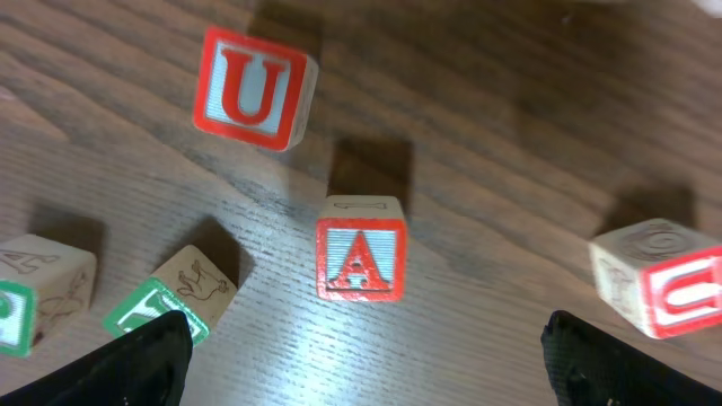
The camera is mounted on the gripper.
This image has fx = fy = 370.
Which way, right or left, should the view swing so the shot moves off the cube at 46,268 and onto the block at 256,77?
right
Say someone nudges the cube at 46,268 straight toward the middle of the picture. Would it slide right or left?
right
